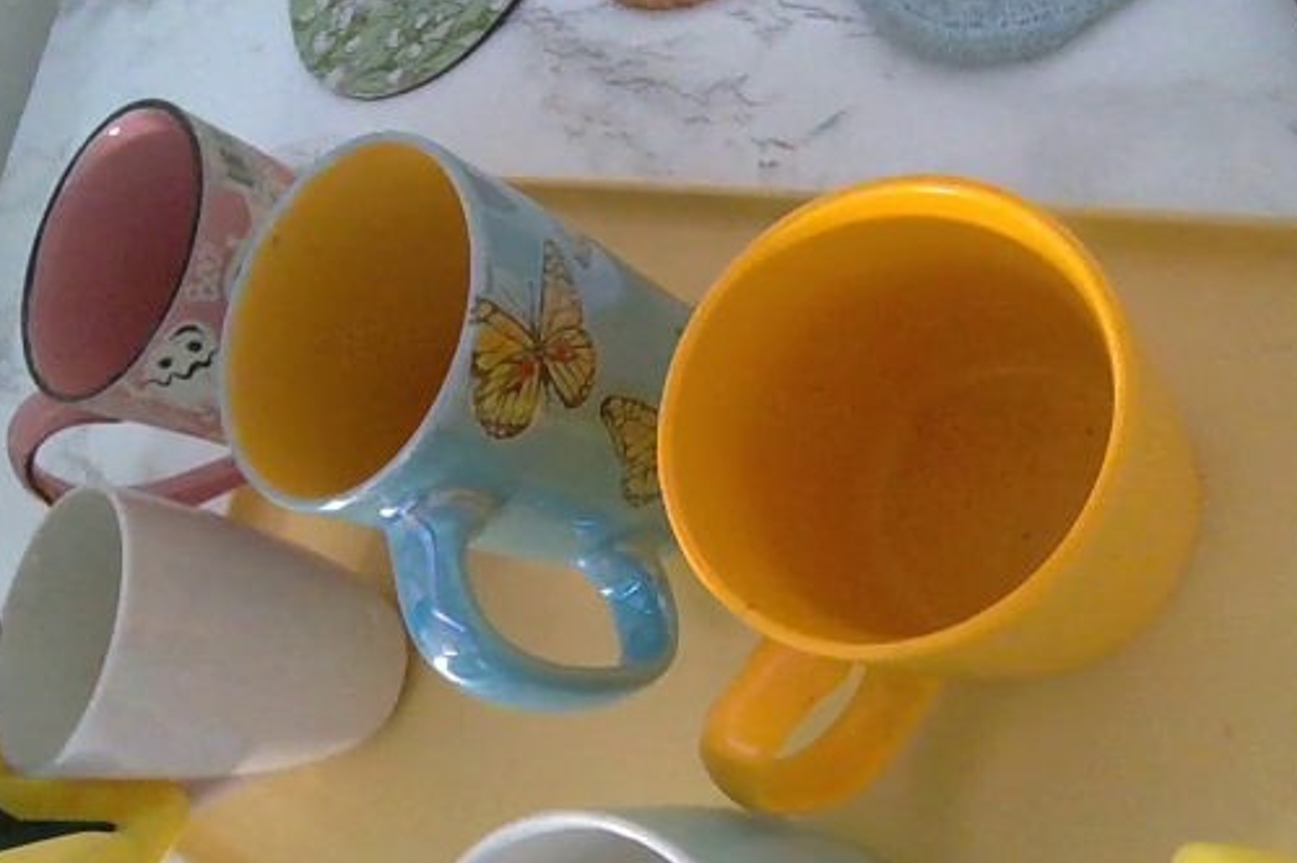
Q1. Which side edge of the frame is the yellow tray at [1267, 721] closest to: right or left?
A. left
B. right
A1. B

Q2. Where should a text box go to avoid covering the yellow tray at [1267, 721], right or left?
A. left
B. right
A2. A

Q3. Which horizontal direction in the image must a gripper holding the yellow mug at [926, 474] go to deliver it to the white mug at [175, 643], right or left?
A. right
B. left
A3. B

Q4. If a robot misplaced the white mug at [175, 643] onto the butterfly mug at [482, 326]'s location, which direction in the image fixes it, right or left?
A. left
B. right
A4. A

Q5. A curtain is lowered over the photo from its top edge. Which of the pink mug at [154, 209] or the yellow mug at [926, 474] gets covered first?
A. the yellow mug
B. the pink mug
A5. B

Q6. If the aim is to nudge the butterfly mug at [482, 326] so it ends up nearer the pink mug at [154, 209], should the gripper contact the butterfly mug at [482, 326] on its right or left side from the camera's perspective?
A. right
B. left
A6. A

